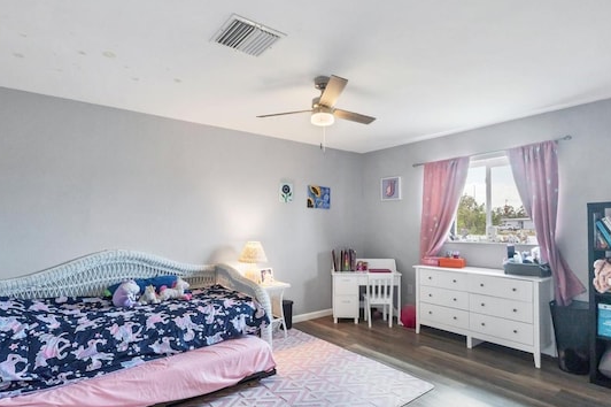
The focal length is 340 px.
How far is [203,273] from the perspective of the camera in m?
3.81

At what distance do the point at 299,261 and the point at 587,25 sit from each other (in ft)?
12.2

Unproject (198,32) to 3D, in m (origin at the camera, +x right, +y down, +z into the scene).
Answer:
(-0.66, -1.04, 2.13)

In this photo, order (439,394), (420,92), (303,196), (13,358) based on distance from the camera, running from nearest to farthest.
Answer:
(13,358)
(439,394)
(420,92)
(303,196)

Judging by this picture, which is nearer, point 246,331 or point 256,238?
point 246,331

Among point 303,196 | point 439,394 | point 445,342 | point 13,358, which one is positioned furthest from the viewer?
point 303,196

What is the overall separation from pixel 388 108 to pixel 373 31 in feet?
4.67

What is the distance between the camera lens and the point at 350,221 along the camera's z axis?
5.41 metres

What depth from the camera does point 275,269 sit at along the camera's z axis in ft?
14.8

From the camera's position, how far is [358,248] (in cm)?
548

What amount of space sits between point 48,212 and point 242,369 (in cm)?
226

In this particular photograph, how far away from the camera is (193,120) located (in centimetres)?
386

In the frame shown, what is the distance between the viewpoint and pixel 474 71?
8.74ft

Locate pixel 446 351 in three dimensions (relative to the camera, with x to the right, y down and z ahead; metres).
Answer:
(1.49, 1.56, 3.52)

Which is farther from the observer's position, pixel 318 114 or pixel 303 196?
pixel 303 196

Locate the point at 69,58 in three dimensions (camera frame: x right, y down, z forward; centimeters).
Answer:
(-168, -103, 244)

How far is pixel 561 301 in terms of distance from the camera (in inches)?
129

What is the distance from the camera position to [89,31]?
2.12 meters

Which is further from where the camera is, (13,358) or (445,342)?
(445,342)

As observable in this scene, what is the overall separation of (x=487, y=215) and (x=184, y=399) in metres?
3.73

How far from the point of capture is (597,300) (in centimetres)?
292

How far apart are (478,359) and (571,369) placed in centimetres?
75

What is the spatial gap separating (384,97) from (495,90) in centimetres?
94
